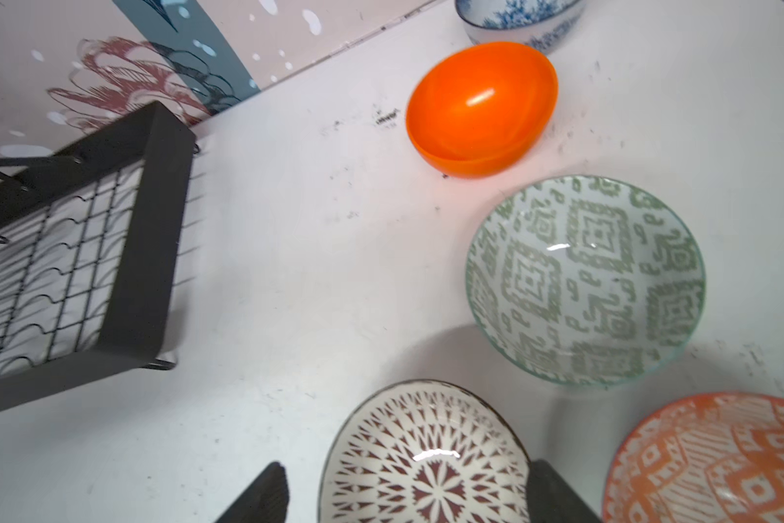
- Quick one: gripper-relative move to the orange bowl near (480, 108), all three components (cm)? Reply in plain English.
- 5.9 cm to the right, 9.1 cm up and 25.2 cm forward, relative to the hand.
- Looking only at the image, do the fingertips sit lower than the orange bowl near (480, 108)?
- Yes.
